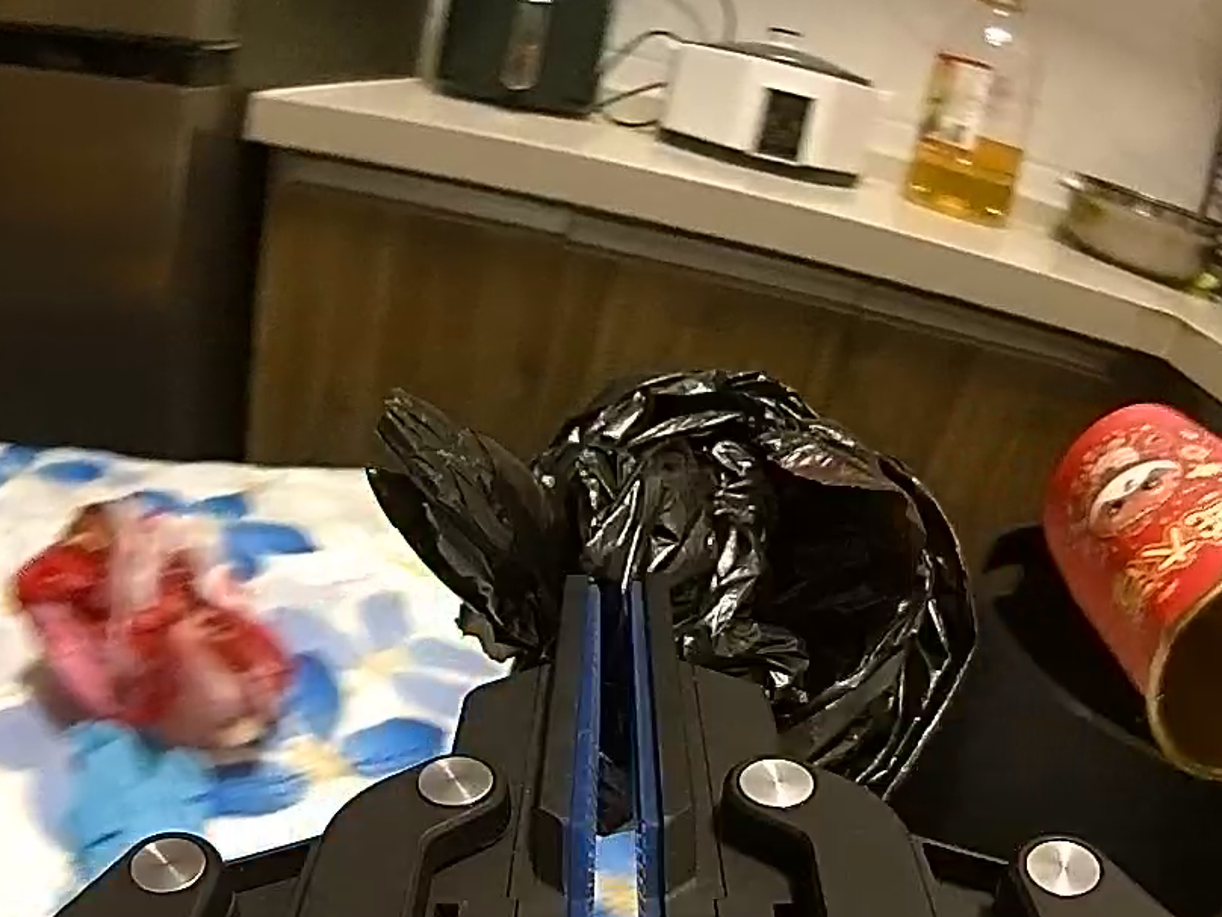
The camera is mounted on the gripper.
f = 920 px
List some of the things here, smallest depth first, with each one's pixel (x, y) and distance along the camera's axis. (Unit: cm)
- red plastic bag: [136, 622]; 26.3 cm
- white slow cooker: [779, 106]; 105.2 cm

